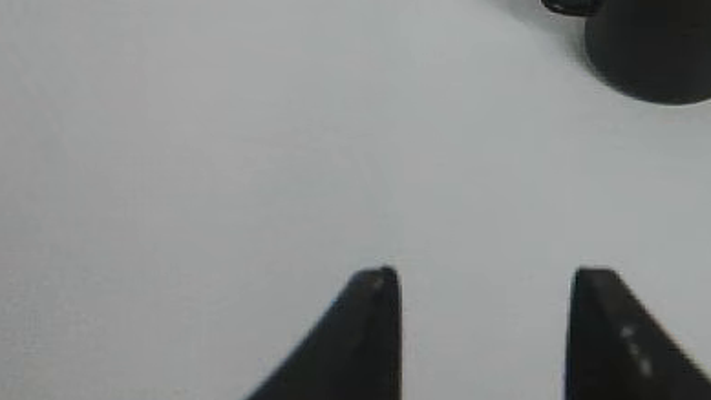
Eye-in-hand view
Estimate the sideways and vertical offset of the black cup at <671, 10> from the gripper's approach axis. 9.7 cm to the right, 4.4 cm down.
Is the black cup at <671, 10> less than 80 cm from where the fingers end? Yes.
